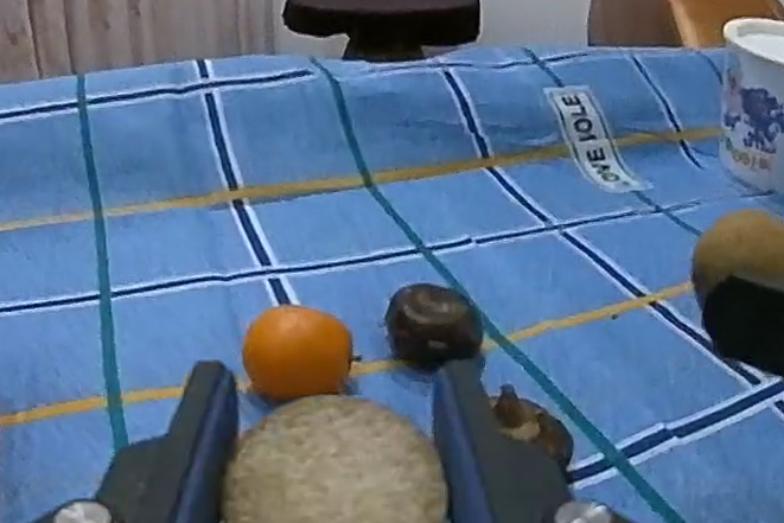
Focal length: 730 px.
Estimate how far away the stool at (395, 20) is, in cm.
219.0
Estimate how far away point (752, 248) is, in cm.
13.2
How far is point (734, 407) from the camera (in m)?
0.237
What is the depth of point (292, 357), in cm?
24.8
